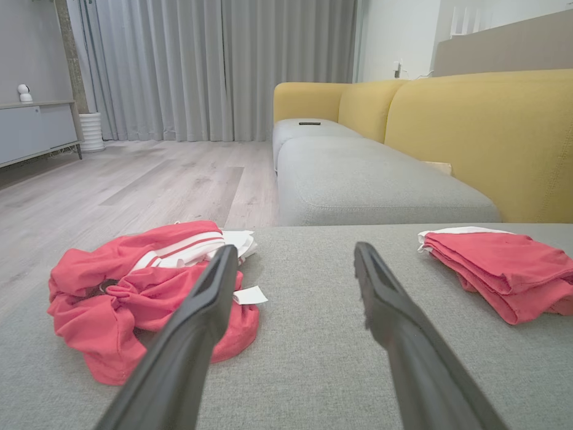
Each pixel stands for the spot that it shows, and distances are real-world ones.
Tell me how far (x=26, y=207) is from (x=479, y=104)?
2.186 meters

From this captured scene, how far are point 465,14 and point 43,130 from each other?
295.7 cm

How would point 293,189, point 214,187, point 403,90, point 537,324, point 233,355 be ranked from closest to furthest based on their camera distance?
1. point 233,355
2. point 537,324
3. point 293,189
4. point 403,90
5. point 214,187

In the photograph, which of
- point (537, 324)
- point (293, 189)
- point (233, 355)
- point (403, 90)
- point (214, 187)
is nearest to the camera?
point (233, 355)

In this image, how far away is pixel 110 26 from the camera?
131.90 inches

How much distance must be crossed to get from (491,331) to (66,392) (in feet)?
1.261

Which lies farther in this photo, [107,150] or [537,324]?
[107,150]

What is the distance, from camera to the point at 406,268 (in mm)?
382

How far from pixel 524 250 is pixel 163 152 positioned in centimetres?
323.8

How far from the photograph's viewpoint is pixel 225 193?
6.255ft

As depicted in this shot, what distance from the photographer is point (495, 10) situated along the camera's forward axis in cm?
161.3

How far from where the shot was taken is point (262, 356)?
0.854 feet

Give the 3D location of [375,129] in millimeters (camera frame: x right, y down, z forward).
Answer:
(551, -526, 1848)

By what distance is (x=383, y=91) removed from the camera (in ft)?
5.882

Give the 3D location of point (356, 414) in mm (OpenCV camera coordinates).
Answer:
(53, 150, 215)

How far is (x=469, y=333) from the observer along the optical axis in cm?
27.8

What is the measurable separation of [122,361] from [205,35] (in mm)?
3938

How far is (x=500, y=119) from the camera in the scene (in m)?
0.846

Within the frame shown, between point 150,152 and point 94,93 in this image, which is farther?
point 94,93

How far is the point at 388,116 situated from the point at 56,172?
96.84 inches

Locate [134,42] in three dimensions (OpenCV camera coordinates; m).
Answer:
(-1.706, -1.942, 3.427)

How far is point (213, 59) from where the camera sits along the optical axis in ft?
11.578

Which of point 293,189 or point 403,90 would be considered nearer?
point 293,189
